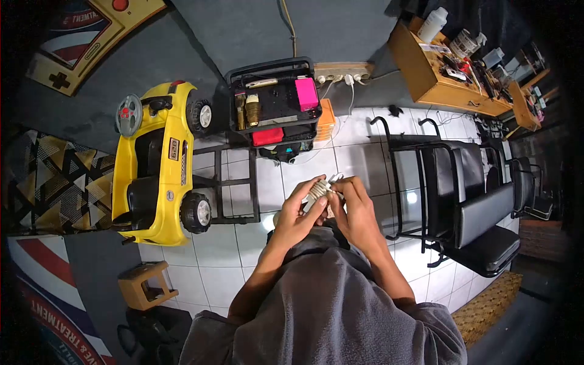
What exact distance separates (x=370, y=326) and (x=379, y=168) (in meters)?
1.295

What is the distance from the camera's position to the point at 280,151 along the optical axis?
1.211 m

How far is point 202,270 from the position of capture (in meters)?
1.380

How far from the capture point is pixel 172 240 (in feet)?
1.727

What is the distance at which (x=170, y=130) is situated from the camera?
0.534 meters

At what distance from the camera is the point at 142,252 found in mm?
1362

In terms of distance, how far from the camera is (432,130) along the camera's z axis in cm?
110.3

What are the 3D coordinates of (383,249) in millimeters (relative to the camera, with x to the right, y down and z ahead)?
(165, 108, 282)

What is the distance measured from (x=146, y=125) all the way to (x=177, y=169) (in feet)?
0.922

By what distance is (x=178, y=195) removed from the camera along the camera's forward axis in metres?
0.553

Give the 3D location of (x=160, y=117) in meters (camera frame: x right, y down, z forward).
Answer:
(-0.493, -0.268, 0.558)

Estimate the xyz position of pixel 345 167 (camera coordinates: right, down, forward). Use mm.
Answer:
(408, -143, 1293)

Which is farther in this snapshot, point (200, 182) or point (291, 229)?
point (200, 182)

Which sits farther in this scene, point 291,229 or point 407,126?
point 407,126

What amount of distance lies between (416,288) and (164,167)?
191.8 centimetres

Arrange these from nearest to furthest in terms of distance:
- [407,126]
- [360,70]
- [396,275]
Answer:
[396,275] < [360,70] < [407,126]

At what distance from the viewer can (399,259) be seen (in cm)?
124.2

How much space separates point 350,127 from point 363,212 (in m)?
1.177

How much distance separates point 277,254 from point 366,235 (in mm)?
152

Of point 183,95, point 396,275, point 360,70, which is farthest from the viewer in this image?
point 360,70

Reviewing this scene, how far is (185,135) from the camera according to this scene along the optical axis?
2.004 feet

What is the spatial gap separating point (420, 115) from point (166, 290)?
273.6cm

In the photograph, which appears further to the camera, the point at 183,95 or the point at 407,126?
the point at 407,126
